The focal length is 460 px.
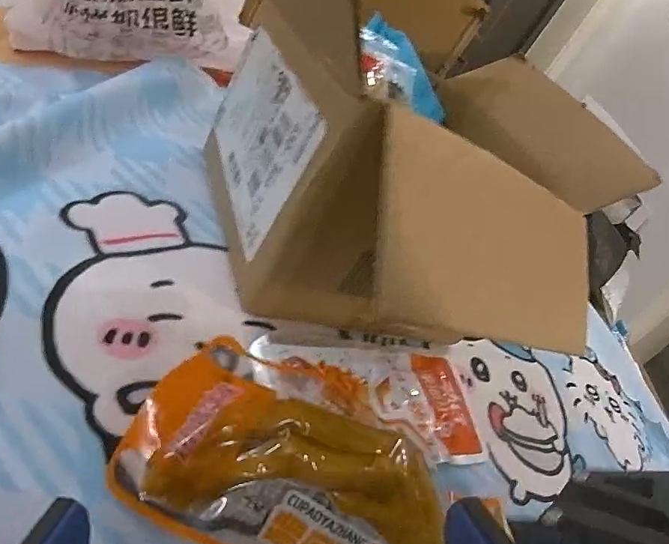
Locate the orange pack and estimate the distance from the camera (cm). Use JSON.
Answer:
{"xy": [292, 502], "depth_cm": 12.9}

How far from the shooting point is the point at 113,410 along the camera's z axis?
142 millimetres

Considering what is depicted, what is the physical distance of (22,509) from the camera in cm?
10.0

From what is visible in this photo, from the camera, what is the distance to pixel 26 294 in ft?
0.508

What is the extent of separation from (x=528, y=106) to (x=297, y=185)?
7.66 inches

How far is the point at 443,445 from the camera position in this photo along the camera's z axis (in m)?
0.208

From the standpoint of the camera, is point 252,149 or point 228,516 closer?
point 228,516

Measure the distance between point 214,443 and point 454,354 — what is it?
0.607 ft

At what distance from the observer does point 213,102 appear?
0.367m

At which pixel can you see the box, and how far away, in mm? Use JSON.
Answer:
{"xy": [389, 210], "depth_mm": 137}

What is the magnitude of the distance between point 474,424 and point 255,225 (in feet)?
0.518

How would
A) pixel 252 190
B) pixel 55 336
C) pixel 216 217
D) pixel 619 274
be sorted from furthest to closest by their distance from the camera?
pixel 619 274 → pixel 216 217 → pixel 252 190 → pixel 55 336

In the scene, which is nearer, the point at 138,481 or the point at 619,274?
the point at 138,481

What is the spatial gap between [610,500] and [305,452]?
141 mm

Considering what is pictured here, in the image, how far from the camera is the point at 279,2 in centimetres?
20.1

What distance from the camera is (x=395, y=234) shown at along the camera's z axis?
5.38 inches

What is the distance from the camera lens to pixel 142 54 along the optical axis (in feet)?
1.135

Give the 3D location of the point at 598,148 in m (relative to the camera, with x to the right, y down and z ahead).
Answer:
(0.161, -0.083, 0.242)

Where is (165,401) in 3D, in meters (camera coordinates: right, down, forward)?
(-0.053, 0.039, 0.132)
